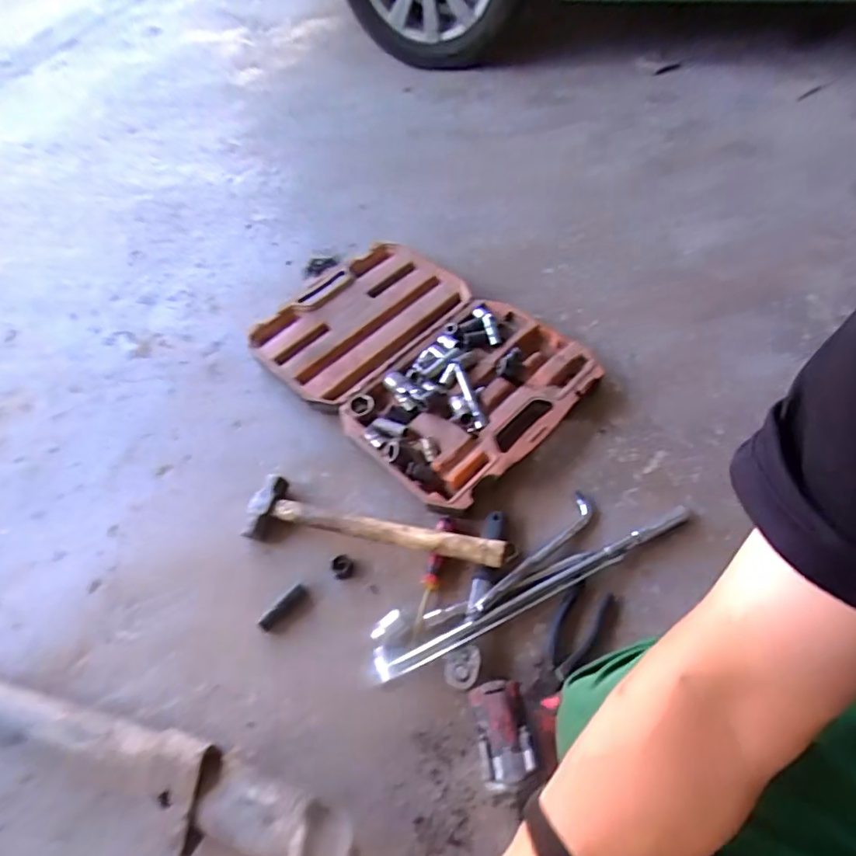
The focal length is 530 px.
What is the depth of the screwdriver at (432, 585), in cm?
73.5
